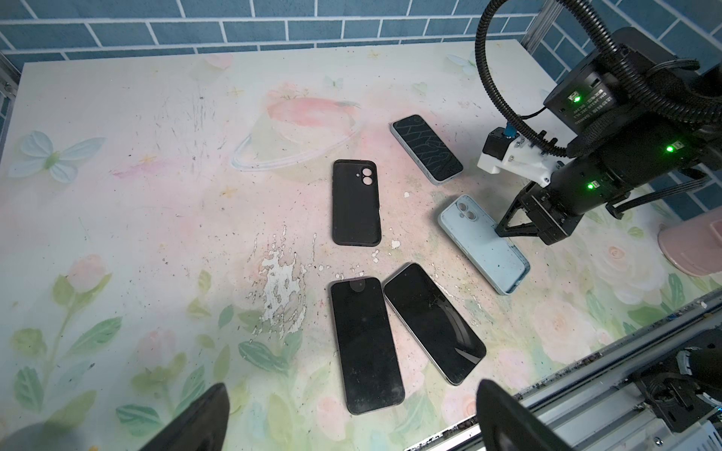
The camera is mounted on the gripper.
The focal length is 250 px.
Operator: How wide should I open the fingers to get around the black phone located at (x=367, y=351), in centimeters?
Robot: I'd say 6.9 cm.
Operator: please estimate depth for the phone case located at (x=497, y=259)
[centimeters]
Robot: 38.1 cm from the camera.
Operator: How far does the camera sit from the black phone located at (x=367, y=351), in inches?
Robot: It's roughly 12.3 in from the lens.
